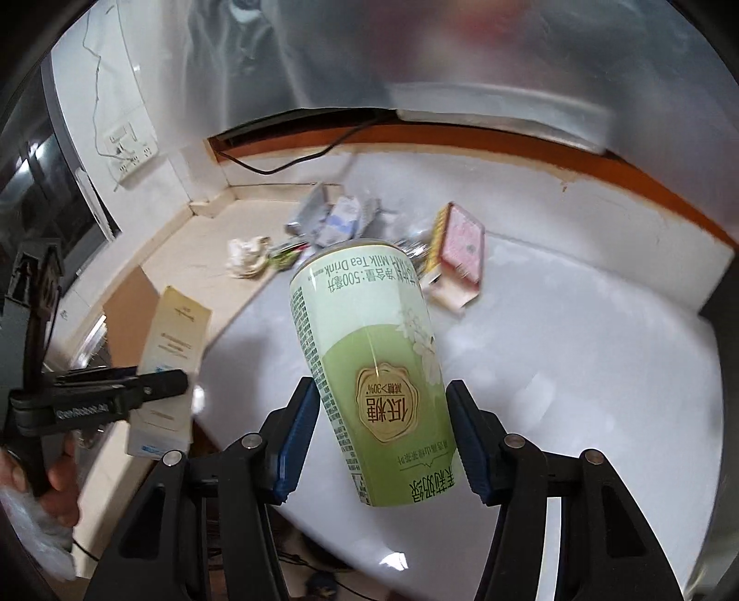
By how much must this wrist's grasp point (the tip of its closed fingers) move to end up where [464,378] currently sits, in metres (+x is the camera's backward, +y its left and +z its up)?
(-0.120, -0.076, -0.019)

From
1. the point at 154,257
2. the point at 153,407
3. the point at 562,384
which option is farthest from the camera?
the point at 154,257

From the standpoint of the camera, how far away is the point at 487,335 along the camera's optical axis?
271 mm

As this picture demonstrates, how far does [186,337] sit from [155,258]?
1.859 feet

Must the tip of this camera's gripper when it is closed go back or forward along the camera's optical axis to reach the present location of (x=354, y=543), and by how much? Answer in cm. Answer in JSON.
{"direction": "forward", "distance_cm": 4.7}

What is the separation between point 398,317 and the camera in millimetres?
108

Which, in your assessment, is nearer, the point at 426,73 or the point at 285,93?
the point at 426,73

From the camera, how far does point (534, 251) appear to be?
1.085 feet

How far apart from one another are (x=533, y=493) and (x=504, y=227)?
0.350 m

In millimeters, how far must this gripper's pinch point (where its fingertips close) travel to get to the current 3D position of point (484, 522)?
151

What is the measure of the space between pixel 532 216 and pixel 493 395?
0.223 m

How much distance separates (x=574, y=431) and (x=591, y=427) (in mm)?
20

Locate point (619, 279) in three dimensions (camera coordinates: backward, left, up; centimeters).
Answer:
(-27.5, -31.3, 4.9)

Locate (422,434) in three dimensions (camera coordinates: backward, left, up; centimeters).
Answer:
(-9.8, -1.6, -4.3)

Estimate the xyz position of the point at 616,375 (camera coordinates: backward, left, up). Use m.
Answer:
(-0.211, -0.238, -0.058)

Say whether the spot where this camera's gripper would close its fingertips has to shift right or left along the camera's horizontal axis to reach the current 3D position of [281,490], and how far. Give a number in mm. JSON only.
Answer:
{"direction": "left", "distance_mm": 28}

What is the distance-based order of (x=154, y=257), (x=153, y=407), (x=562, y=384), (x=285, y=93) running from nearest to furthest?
1. (x=153, y=407)
2. (x=562, y=384)
3. (x=285, y=93)
4. (x=154, y=257)

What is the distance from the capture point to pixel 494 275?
317 mm

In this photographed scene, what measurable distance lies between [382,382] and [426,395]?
0.058 feet

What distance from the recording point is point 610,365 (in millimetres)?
219

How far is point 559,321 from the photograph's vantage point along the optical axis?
26.3cm

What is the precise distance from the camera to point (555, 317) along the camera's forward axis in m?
0.266

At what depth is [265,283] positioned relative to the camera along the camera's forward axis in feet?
1.240

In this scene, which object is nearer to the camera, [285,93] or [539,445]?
[539,445]

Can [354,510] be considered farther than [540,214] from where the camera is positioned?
No

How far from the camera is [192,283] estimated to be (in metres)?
0.429

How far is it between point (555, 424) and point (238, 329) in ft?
1.192
